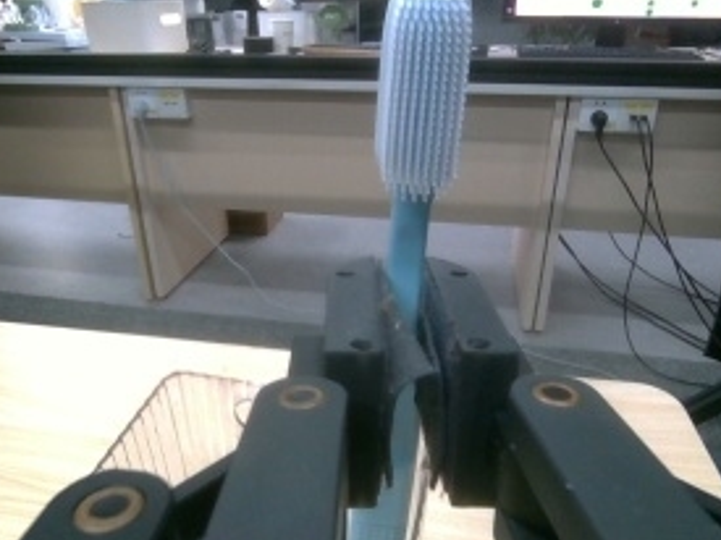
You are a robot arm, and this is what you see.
Measured from the camera, point <701, 127> is 127.8 centimeters away.
From the toothbrush at pixel <420, 98> to point <677, 454> it is 35.3 centimeters.
Checking point <441, 507> against the toothbrush at pixel <420, 98>, the farther from the camera turns out to be point <441, 507>.
